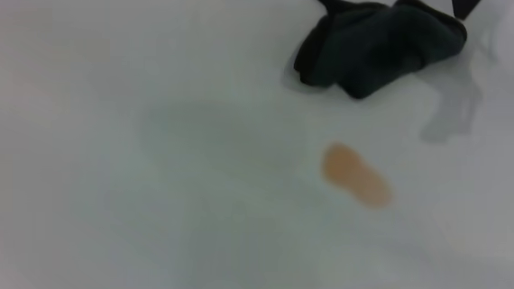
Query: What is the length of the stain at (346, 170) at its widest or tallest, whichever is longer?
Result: About 0.049 metres
